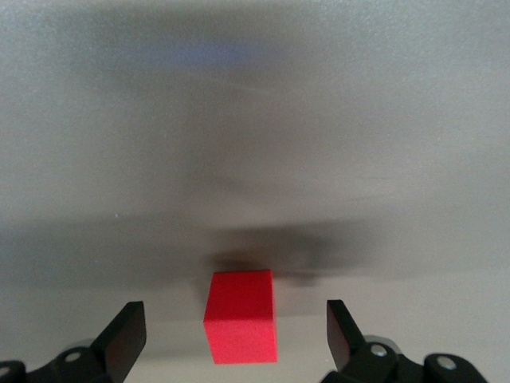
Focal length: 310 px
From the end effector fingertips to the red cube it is 14 mm.
